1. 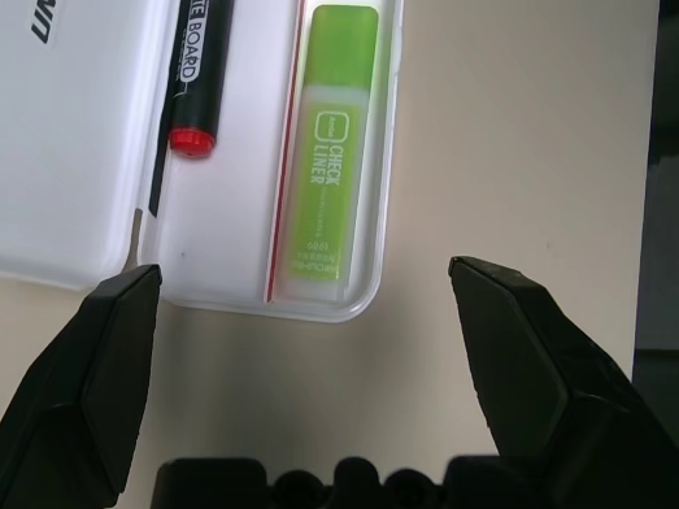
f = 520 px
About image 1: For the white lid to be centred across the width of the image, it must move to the right.
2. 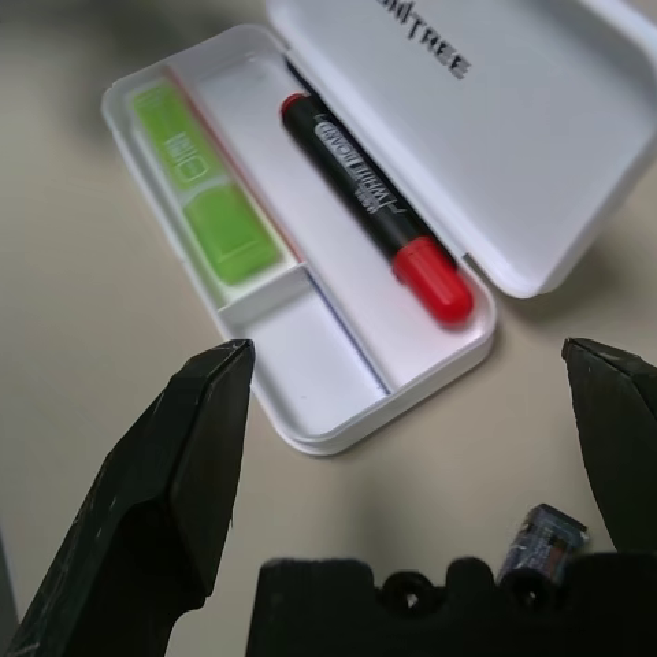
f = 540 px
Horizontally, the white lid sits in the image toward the right.
